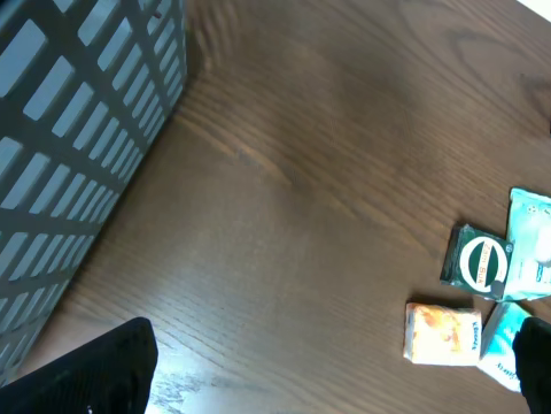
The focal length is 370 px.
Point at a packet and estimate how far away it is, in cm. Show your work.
Position in the image: (542, 220)
Edge pixels: (541, 296), (549, 198)
Apparent span = sqrt((549 - 541)^2 + (296 - 198)^2) = 98 px
Physical span ≈ 11.1 cm
Distance = focal length * physical span / apparent span = 370 * 11.1 / 98 = 41.9 cm
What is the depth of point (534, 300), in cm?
41.6
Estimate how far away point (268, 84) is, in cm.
38.0
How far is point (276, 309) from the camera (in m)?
0.352
